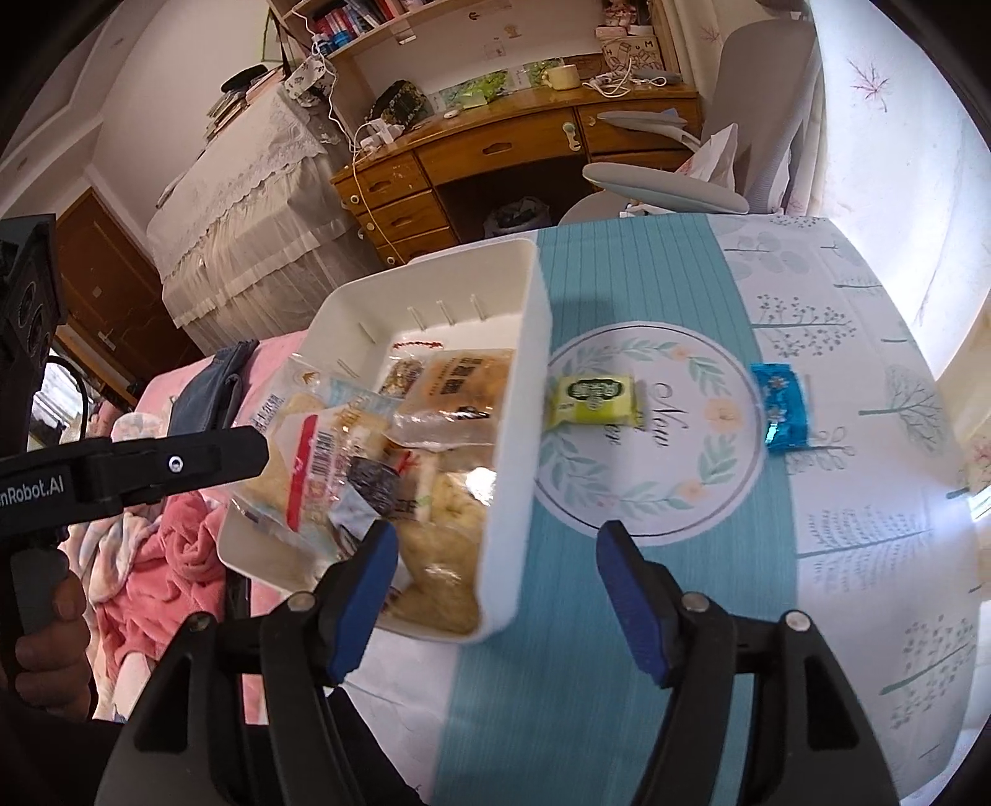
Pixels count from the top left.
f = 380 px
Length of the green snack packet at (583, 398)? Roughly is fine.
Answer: 7 centimeters, roughly.
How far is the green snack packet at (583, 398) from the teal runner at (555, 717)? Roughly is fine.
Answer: That's roughly 23 centimeters.
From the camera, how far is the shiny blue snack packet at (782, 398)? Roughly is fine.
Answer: I'd estimate 22 centimeters.
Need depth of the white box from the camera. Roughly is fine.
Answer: Estimated at 37 centimeters.
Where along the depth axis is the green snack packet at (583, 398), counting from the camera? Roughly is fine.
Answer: Roughly 29 centimeters from the viewpoint.
